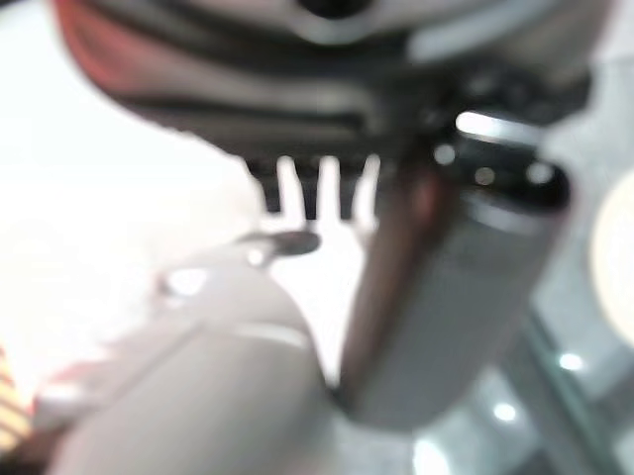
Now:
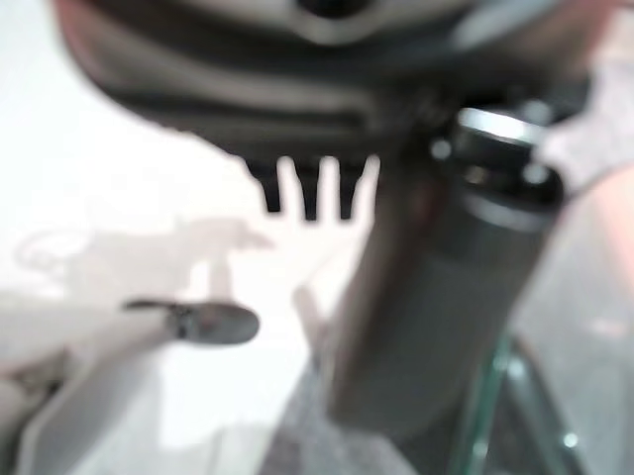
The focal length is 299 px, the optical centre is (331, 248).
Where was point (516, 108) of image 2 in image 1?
on the gripper
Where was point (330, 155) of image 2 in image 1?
on the gripper
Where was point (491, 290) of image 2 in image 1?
on the gripper
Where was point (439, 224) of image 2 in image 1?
on the gripper
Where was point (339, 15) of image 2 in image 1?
on the gripper
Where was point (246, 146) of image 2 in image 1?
on the gripper
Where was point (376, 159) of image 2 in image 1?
on the gripper
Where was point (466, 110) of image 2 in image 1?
on the gripper
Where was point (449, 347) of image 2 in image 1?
on the gripper
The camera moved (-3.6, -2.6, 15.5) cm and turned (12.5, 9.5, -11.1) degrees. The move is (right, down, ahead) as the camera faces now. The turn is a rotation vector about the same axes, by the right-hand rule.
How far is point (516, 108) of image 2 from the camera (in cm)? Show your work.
In image 1: it moves with the camera, so can't triangulate
Estimated depth ≈ 4.7 cm
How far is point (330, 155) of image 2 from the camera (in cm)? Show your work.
In image 1: it moves with the camera, so can't triangulate
Estimated depth ≈ 6.9 cm
